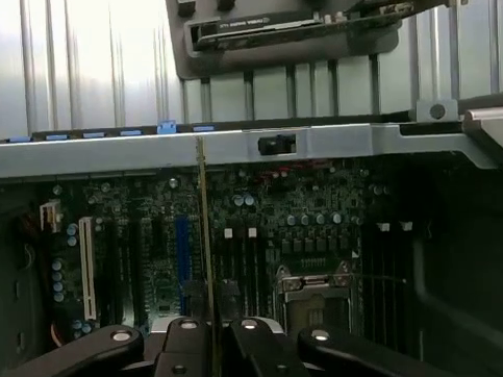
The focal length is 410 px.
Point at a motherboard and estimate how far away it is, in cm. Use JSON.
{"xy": [125, 234], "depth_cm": 35.8}
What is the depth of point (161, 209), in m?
0.359
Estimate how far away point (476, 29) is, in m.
0.387
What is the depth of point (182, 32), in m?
0.364
